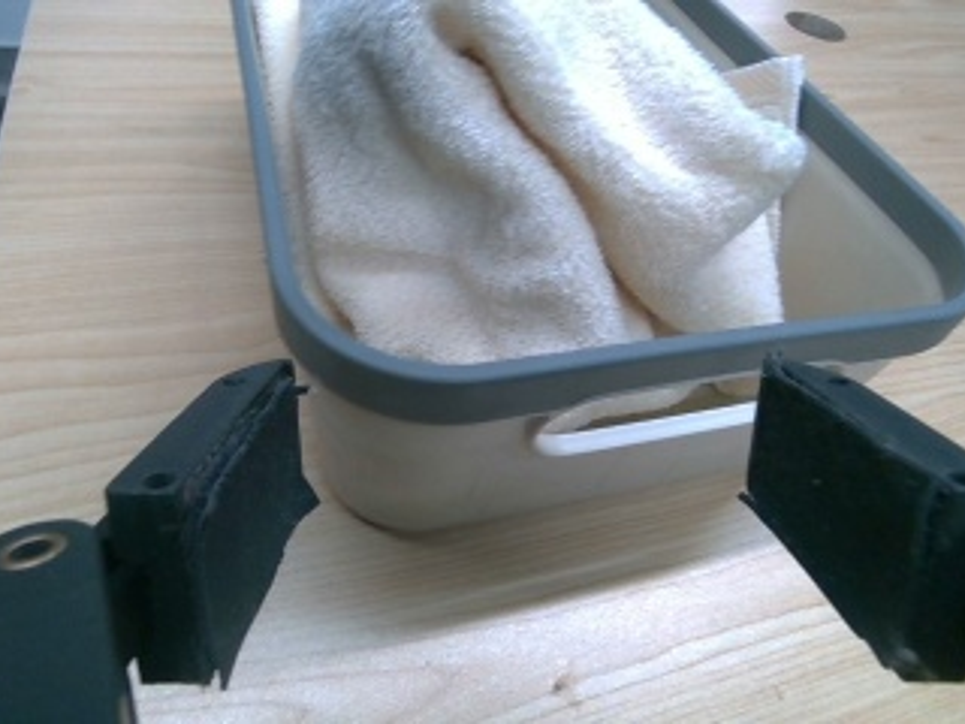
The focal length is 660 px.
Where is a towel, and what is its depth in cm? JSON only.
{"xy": [526, 167], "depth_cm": 15.9}
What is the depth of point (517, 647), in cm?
18.6
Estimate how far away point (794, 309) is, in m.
0.242
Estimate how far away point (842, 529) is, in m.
0.080
